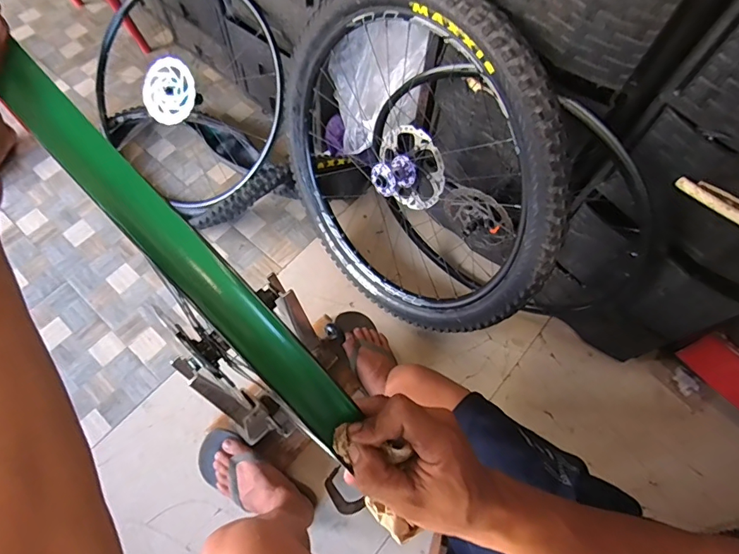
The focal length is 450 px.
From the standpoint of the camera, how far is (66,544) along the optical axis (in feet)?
0.695

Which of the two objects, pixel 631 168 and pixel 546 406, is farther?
pixel 546 406

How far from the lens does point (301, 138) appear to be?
1.060 metres

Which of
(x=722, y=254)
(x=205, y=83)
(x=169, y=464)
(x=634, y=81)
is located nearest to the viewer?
(x=634, y=81)

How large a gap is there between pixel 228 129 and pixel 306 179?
319 mm

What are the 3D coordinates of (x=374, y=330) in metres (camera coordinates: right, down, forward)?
(0.011, 0.125, 1.052)

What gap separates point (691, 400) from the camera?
3.512ft

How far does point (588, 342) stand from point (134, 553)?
1.108 metres

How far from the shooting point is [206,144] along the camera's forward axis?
1314 millimetres

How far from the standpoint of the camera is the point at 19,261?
1197 mm

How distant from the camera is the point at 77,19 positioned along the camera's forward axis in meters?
1.572

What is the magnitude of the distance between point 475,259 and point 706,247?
1.640 feet

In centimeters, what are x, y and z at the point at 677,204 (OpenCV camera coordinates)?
(47.7, -11.2, 70.3)

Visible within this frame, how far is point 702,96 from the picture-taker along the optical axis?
582 millimetres

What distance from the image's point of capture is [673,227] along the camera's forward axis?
74.3 centimetres

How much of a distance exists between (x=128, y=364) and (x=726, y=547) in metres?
1.100

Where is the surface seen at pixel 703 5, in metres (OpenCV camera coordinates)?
(0.387, -0.316, 0.519)

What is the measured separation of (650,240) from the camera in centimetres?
75.2

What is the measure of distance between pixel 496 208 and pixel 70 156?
70.6 centimetres

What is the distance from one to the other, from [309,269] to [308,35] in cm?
55.9

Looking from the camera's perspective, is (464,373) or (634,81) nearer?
(634,81)

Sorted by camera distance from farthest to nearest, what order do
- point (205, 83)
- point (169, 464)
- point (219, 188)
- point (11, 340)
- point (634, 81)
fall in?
point (205, 83) > point (219, 188) > point (169, 464) > point (634, 81) > point (11, 340)

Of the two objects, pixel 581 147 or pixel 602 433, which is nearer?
pixel 581 147
